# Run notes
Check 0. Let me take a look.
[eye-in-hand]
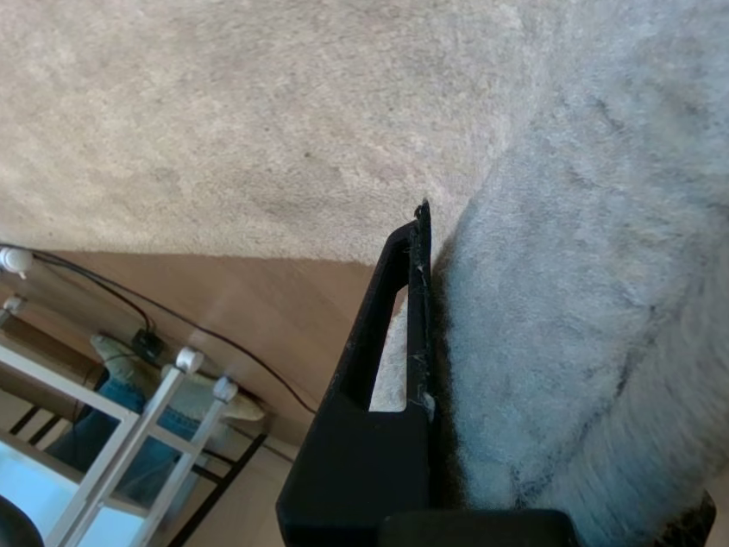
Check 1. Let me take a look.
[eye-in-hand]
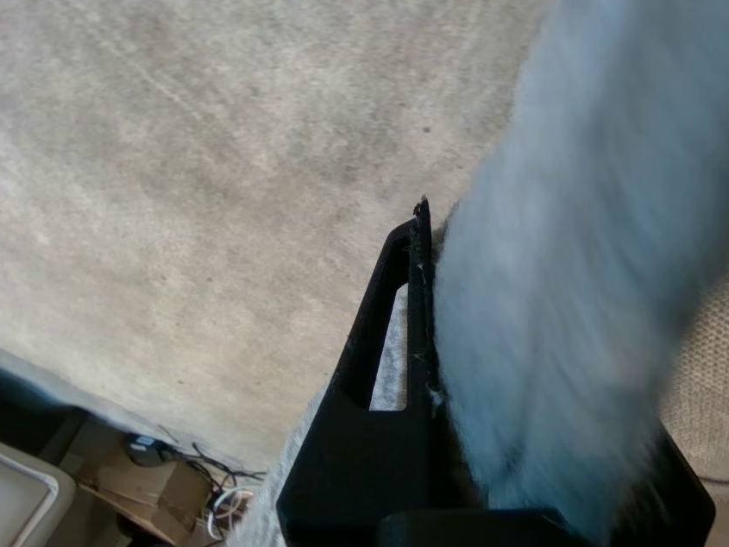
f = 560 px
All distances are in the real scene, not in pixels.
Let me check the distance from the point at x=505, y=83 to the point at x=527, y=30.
1.0 in.
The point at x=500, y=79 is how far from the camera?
9.2 in.
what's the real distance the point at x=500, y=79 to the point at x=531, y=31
1.0 in.
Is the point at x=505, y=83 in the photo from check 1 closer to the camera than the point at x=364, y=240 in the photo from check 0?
Yes.
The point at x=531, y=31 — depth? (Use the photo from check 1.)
8.4 in.
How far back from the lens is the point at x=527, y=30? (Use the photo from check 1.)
8.4 in.
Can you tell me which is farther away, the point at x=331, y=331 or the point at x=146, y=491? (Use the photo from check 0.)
The point at x=146, y=491.
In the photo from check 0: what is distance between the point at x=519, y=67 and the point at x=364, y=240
8.7 in.
